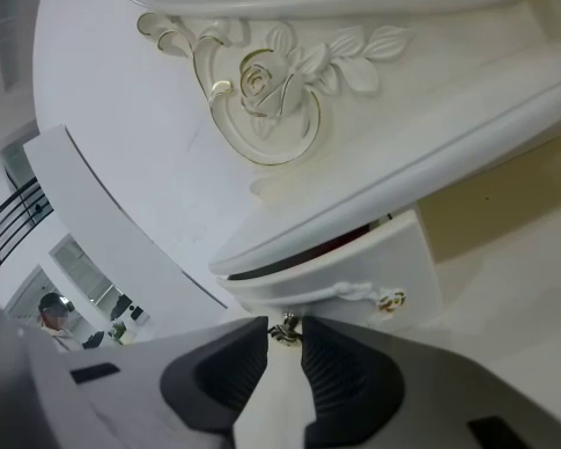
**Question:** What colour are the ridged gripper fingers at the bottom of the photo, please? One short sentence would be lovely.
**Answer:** The ridged gripper fingers are black.

**Question:** How far off is the rose at x=258, y=86 from whoever took this picture?
**Answer:** About 139 mm

**Question:** closer one? the point at x=146, y=285 / the point at x=263, y=250
**Answer:** The point at x=263, y=250

**Question:** What's the distance to the point at x=280, y=198 from the camera position?
**Answer:** About 237 mm

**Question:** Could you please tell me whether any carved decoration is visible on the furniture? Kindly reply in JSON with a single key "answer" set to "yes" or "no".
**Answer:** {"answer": "yes"}

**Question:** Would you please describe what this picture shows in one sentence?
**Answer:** A gripper with two ridged fingers is positioned at the knob of a slightly open drawer on ornate white furniture with carved floral details and gold accents, with a person wearing a cap visible in the background on the left.

**Question:** Where along the depth axis is the point at x=305, y=98, counting from the camera?
**Answer:** About 146 mm

